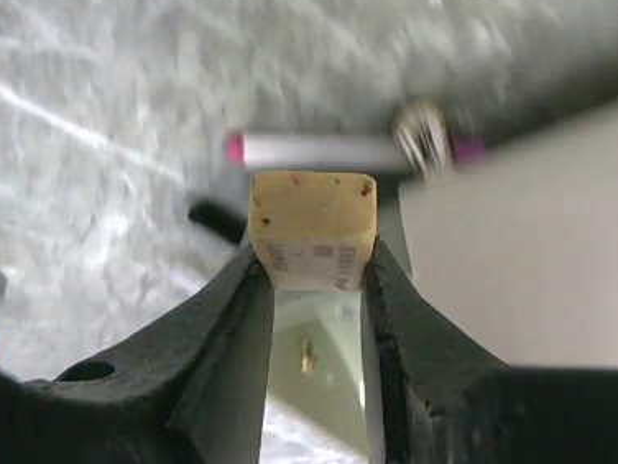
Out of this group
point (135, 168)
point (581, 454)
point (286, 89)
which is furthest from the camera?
point (135, 168)

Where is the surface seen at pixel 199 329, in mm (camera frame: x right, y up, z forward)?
(-15, -13, 93)

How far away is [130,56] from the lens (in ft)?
0.792

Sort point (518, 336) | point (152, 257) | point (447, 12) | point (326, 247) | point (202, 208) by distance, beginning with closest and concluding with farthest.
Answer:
point (326, 247), point (518, 336), point (447, 12), point (202, 208), point (152, 257)

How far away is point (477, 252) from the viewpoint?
0.213 metres

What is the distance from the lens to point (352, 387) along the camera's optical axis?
0.374 metres

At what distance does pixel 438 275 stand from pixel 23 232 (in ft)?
0.680

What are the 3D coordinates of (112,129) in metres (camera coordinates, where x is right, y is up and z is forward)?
(-0.082, 0.043, 0.270)

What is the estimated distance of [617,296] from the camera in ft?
0.589

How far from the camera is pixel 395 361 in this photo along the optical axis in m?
0.081

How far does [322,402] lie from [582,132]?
0.186m

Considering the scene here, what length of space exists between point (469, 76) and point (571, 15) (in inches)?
1.86

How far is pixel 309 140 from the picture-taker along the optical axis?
29.0cm

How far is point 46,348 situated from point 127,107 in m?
0.213

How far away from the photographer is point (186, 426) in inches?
2.77

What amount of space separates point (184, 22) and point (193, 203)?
10.6 cm

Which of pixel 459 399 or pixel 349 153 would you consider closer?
pixel 459 399

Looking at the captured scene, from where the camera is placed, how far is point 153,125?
27.1cm

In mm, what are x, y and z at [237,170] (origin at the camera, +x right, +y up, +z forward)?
(-33, 29, 300)

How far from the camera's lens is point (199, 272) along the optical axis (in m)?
0.366

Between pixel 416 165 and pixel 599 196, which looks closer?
pixel 599 196

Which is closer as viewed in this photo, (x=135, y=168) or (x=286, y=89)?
(x=286, y=89)

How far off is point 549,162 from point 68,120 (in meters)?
0.188
